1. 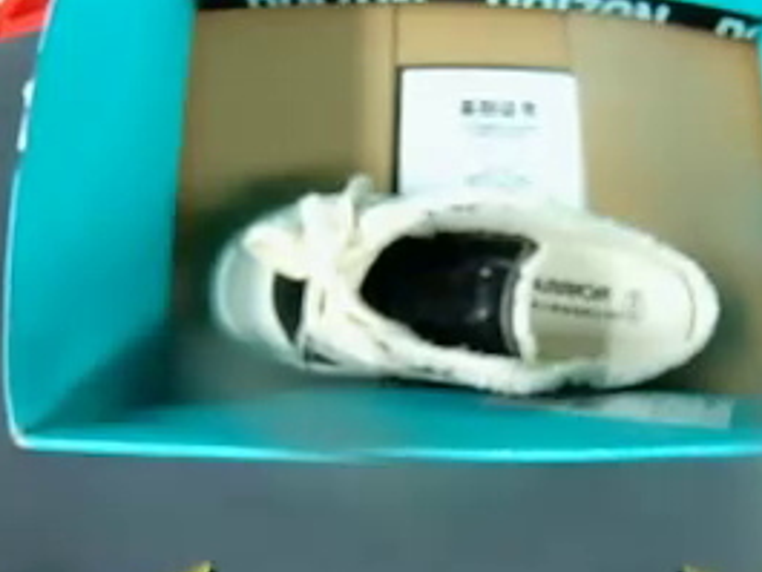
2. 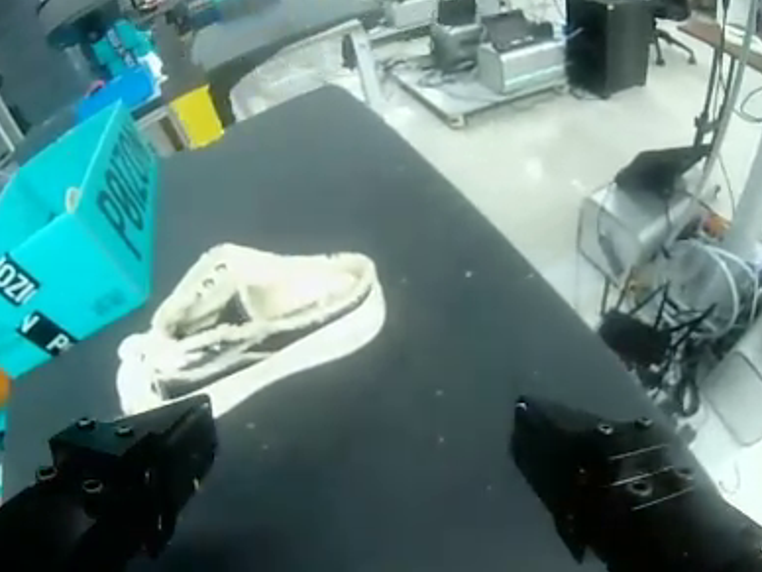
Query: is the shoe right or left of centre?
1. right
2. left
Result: 2.
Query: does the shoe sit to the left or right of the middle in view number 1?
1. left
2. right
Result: 2.
